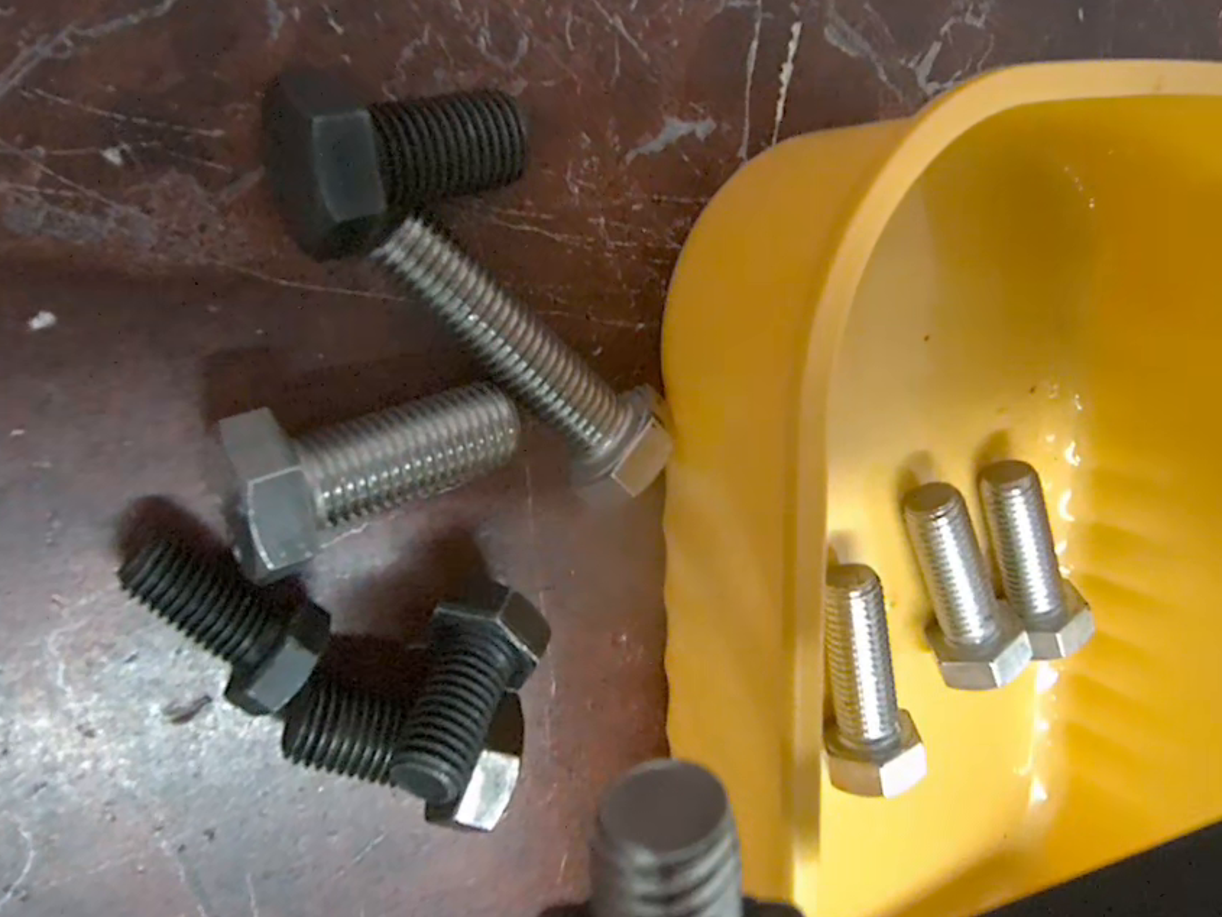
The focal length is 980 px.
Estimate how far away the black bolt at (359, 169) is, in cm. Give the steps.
Physical size ≈ 3.6 cm
Endpoints: (266, 158), (497, 186)
Apparent size = √((497 - 266)² + (186 - 158)²) = 233 px
Distance from the camera = focal length · physical size / apparent size = 980 · 3.6 / 233 = 15.1 cm
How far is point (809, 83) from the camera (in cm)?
21.3
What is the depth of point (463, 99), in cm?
16.2
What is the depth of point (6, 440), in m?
0.148
